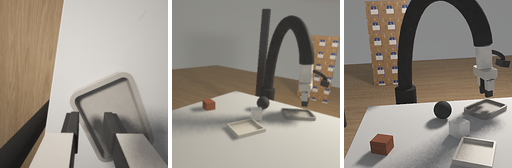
Operator: Estimate how far from the lens the tray located at (114, 101) is. Answer in mm. Return JSON.
Robot: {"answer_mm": 136}
Operator: If I'm looking through this camera, how far away is the point at (155, 122)? Answer in mm. Return JSON.
Robot: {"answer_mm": 147}
Operator: I'm checking: the point at (68, 3) further than 50 mm from the camera? Return JSON.
Robot: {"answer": true}
Operator: does the camera sit more than 500 mm from the point at (13, 43)
Return JSON.
Robot: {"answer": true}
